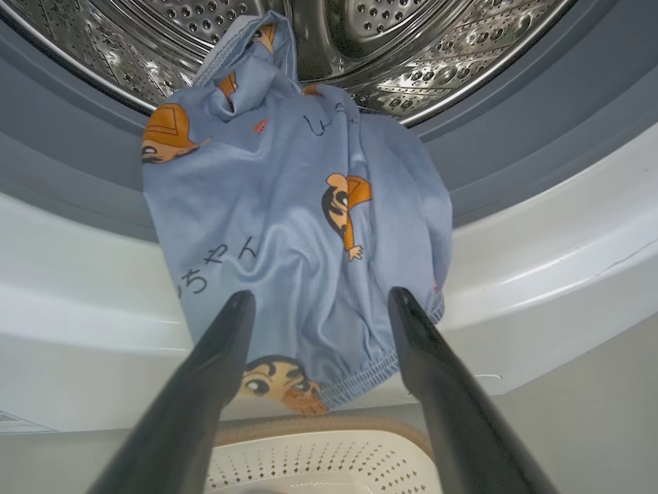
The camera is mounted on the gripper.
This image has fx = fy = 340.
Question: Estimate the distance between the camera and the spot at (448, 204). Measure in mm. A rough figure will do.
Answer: Approx. 138 mm

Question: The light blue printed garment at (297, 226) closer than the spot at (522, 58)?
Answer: Yes

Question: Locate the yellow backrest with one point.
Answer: Not in view

